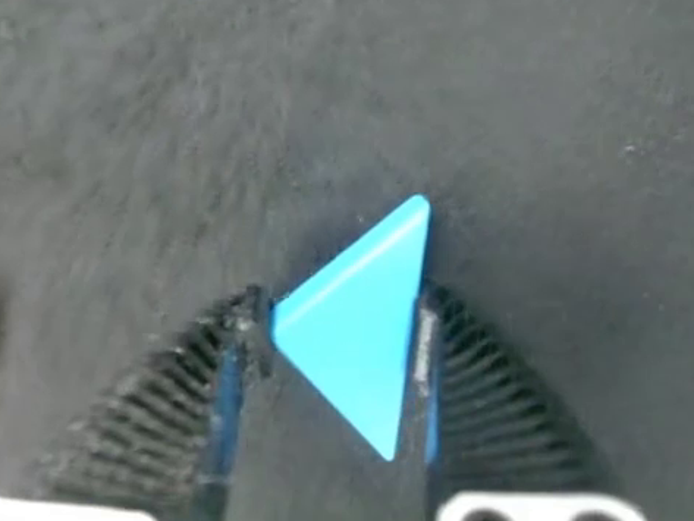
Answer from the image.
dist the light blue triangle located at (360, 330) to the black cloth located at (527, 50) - 60 millimetres
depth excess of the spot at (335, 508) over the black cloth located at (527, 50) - 35 millimetres
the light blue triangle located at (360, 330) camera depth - 126 millimetres
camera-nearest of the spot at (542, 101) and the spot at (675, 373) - the spot at (542, 101)
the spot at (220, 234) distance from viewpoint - 127 millimetres
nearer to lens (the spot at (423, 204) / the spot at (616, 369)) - the spot at (423, 204)
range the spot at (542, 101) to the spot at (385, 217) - 36 millimetres
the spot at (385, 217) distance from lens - 129 millimetres
